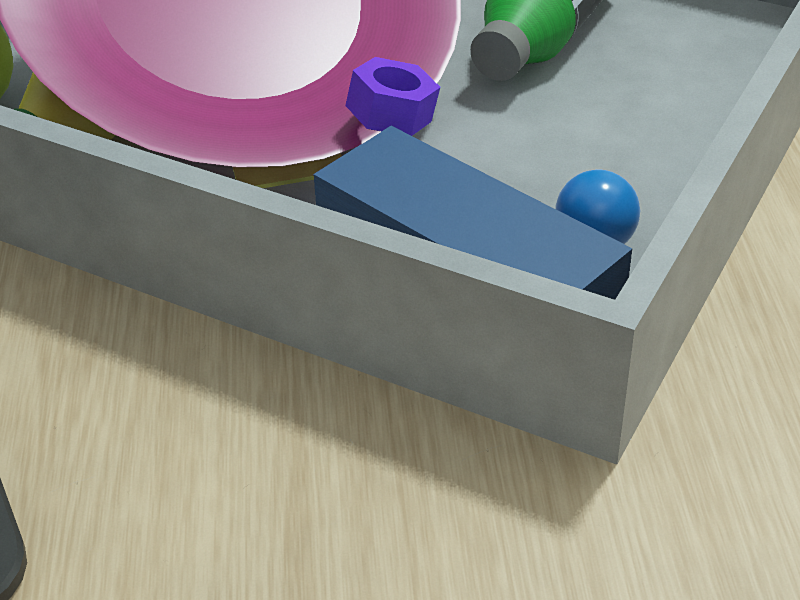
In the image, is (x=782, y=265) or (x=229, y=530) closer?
(x=229, y=530)

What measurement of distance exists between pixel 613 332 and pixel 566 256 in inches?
3.00

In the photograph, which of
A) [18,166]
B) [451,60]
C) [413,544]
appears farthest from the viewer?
[451,60]

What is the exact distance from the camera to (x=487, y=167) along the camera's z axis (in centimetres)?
70.1

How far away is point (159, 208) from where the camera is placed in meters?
0.593

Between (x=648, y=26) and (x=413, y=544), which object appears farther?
(x=648, y=26)

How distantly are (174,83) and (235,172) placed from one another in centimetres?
5.5

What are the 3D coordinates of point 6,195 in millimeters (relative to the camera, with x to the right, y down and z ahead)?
(-187, -50, 642)

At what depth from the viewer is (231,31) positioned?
714 millimetres

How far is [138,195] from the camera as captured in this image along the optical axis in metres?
0.594

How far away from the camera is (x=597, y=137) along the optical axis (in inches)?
28.30

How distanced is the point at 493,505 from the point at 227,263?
160 millimetres

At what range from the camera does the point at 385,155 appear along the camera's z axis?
634 mm

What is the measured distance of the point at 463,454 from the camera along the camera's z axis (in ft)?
1.826

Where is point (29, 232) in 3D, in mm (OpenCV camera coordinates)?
(-179, -33, 652)

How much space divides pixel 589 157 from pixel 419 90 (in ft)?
0.337

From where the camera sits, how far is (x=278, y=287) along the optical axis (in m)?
0.586
